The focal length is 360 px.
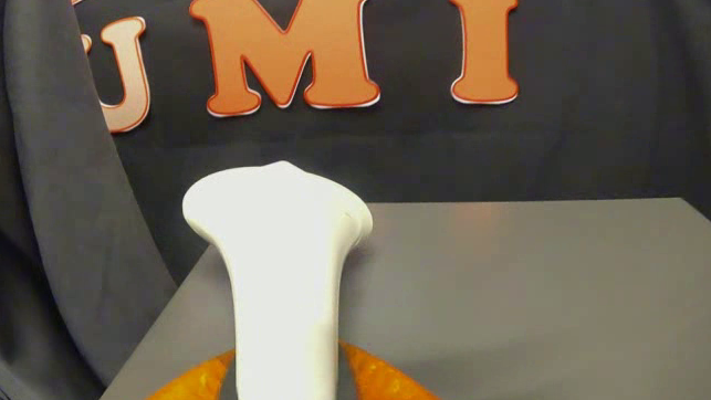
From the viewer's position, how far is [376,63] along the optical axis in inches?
28.32

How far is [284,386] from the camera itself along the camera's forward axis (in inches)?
3.94

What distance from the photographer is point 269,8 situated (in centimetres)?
63.5

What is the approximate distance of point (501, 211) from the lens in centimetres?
35.1

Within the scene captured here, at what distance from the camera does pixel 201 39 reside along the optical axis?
626mm

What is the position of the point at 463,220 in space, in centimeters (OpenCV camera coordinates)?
(10.4, 2.2, 33.4)

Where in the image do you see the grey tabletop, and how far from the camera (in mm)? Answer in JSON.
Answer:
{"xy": [543, 314], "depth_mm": 221}

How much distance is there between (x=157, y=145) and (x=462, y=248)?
701 millimetres

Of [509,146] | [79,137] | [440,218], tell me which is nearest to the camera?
[79,137]

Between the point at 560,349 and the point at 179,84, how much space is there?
2.607ft

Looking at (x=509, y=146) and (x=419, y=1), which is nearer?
(x=419, y=1)

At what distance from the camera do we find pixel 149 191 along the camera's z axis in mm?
750

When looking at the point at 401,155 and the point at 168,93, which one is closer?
the point at 168,93

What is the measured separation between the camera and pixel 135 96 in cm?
65.2

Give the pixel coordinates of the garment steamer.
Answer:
(285,314)

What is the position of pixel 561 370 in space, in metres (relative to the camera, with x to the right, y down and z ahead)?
(0.135, 0.117, 0.174)

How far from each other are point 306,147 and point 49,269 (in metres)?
0.70

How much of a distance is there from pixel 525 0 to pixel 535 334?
0.81 metres

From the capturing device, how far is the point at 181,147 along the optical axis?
0.73 metres
